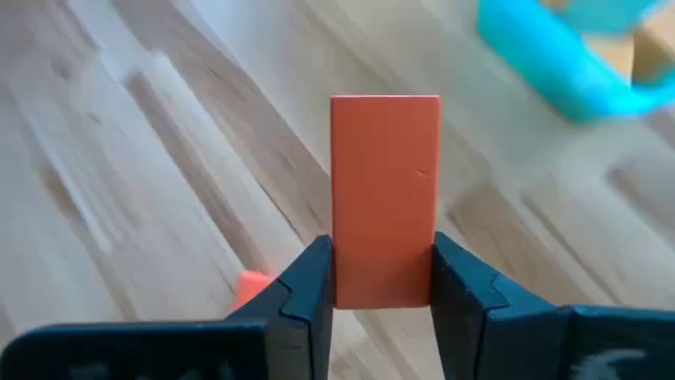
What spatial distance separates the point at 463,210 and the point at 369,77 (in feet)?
0.384

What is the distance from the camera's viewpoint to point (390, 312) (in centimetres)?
22.5

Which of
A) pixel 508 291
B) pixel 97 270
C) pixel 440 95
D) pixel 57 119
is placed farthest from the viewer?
pixel 57 119

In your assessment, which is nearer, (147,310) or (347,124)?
(347,124)

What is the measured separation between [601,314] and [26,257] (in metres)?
0.378

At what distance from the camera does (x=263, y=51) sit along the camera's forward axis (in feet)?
0.890

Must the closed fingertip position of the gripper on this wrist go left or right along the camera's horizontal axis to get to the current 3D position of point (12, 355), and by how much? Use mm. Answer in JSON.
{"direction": "left", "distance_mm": 46}

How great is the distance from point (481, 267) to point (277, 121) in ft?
0.687

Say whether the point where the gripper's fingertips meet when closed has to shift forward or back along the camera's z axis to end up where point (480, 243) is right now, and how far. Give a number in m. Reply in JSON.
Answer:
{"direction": "forward", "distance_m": 0.114}

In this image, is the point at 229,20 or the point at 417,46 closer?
the point at 417,46

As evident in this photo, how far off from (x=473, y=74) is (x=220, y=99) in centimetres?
19.1

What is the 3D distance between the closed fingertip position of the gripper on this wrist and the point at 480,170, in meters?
0.149

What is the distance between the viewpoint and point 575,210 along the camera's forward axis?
0.710ft

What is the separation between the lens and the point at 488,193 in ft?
0.744

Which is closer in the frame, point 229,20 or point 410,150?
point 410,150

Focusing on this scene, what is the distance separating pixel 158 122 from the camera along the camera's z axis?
277 millimetres

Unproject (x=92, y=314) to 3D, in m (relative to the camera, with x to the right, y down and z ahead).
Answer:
(-0.194, 0.094, 0.260)

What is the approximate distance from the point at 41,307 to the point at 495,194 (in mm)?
354

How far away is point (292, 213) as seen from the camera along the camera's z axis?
0.246 m

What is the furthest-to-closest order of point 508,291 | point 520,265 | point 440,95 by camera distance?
1. point 440,95
2. point 520,265
3. point 508,291

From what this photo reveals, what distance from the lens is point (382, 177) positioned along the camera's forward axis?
3.52 inches

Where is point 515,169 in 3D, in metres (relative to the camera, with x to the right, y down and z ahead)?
(0.113, -0.015, 0.226)

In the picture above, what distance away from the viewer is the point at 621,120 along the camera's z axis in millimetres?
220

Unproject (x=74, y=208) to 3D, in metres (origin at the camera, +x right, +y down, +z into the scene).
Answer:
(-0.222, 0.014, 0.278)

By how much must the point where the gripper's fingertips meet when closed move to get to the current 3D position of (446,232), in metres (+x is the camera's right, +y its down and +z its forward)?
(0.057, 0.009, 0.118)

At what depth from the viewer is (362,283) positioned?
94 millimetres

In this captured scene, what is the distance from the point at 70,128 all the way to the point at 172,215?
130 mm
